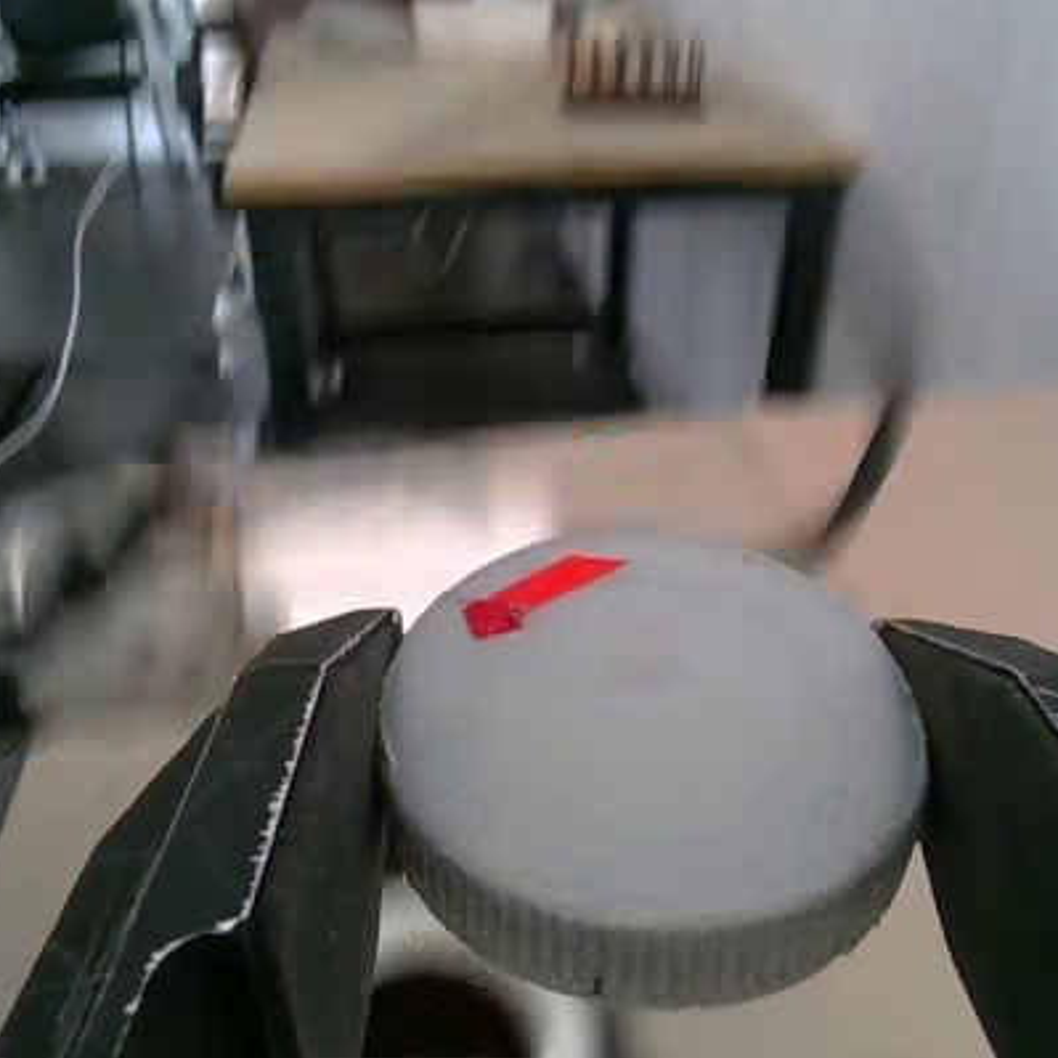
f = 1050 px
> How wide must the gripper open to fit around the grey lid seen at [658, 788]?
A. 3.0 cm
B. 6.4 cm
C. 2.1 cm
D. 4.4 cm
D
